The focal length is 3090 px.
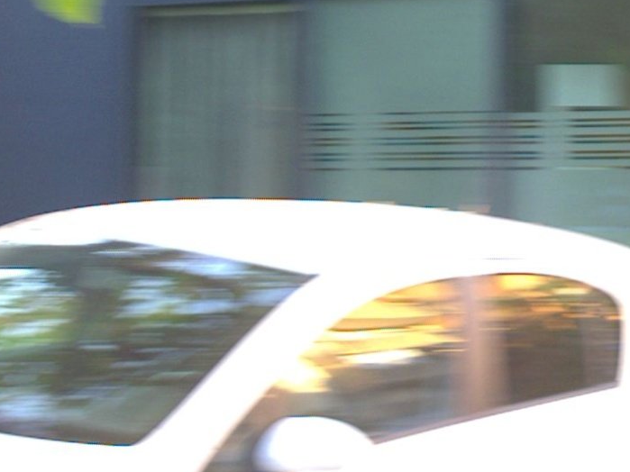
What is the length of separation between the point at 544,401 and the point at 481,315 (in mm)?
373

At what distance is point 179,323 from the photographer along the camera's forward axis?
7975mm

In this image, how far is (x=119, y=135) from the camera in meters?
24.4

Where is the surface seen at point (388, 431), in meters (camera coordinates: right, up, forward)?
(0.20, -0.53, 8.37)

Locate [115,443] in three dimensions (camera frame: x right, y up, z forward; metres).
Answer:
(-0.49, -0.51, 7.58)

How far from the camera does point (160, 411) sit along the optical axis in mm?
7736

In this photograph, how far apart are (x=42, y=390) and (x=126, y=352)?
2.70 feet

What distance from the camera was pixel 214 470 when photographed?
298 inches

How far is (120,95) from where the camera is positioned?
24.5 meters

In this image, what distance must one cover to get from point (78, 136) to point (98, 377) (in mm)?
15649

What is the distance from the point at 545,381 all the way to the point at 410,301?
2.10 ft

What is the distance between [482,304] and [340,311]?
25.9 inches

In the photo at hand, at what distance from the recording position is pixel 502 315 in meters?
8.58

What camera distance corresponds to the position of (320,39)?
26.9 m

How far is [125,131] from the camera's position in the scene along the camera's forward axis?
24.4 m

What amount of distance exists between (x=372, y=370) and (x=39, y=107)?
1656 centimetres

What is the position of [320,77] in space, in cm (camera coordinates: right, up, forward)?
(4, 136, 2686)

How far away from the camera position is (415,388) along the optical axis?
335 inches
